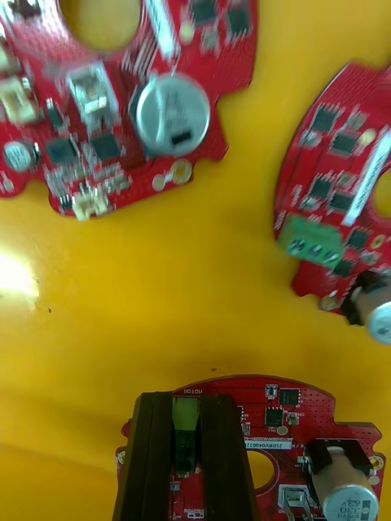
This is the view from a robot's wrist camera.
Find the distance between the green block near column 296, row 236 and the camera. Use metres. About 0.089 metres.
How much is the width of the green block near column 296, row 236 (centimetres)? About 1.8 centimetres.
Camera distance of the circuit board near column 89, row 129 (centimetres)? About 8.1 centimetres.
